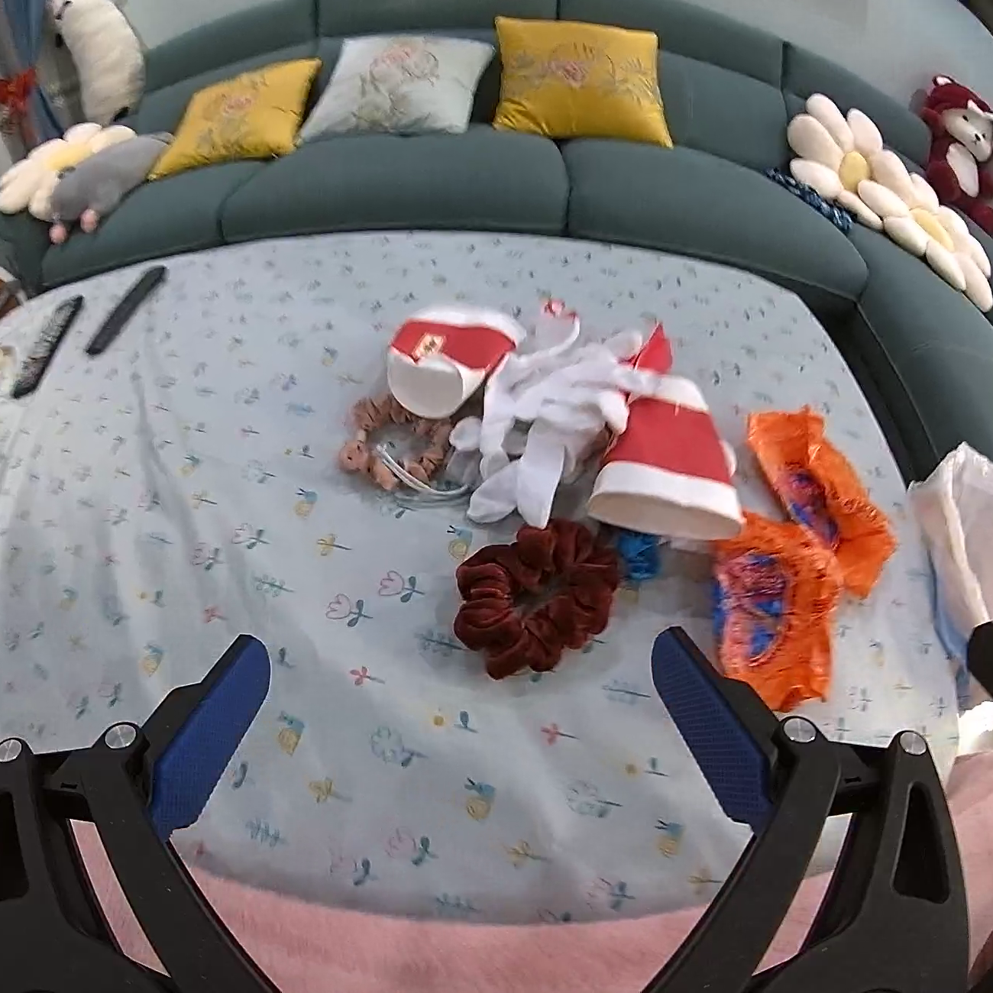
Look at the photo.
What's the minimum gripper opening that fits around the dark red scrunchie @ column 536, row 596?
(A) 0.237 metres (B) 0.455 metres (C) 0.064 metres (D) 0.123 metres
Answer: C
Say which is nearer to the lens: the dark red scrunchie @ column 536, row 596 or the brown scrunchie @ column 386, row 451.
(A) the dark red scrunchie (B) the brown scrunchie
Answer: A
